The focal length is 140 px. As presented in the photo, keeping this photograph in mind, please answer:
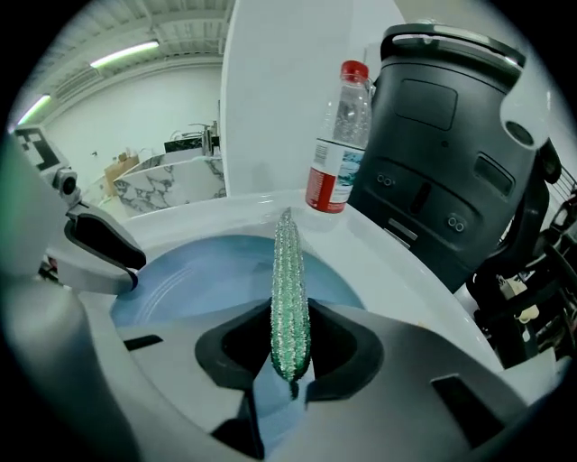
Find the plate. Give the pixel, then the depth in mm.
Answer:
(208, 270), 145 mm

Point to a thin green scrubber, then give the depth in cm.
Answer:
[291,290], 8.3 cm

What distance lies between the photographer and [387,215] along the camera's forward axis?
36.8 centimetres

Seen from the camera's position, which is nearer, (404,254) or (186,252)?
(186,252)

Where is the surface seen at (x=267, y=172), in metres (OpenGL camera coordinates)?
(-0.050, 0.128, -0.279)

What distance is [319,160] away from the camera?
15.3cm

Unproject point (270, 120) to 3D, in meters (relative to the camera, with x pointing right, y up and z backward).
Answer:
(-0.038, 0.209, -0.212)

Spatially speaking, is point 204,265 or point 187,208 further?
point 187,208

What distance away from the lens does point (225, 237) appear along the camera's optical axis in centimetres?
16.8

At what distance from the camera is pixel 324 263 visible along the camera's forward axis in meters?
0.165

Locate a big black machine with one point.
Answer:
(451, 152)

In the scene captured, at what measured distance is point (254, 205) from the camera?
0.764ft

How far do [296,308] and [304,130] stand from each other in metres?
0.318

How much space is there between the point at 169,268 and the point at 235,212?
0.127 meters

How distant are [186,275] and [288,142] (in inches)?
11.59

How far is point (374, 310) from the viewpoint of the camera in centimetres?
12.3

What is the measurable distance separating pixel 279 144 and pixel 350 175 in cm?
17.6

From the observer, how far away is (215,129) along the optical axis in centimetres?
115.6

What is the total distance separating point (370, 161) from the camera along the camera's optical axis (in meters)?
0.372

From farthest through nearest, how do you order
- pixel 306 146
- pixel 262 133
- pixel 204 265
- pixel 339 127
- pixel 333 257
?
1. pixel 306 146
2. pixel 262 133
3. pixel 333 257
4. pixel 204 265
5. pixel 339 127
